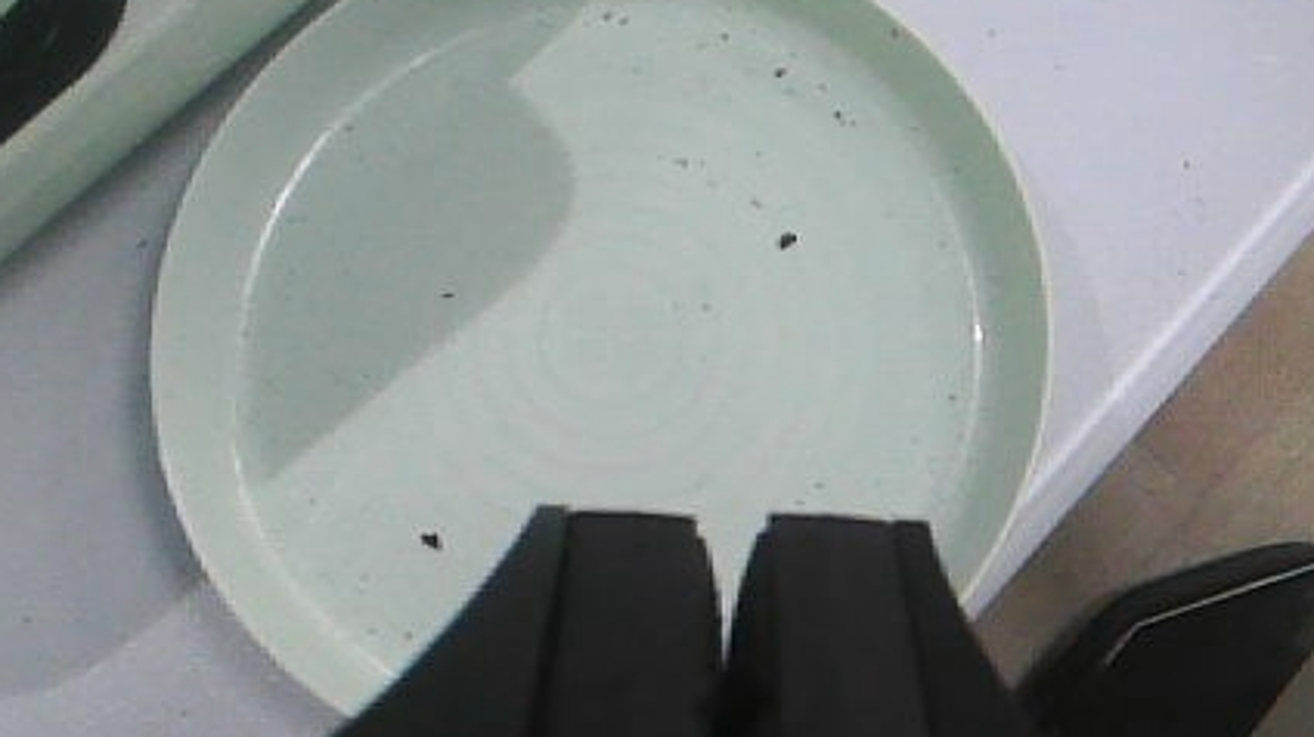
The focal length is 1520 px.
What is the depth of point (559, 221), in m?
0.335
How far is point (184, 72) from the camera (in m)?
0.306
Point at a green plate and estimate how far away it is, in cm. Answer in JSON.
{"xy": [602, 218], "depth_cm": 33.5}
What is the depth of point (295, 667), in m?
0.290
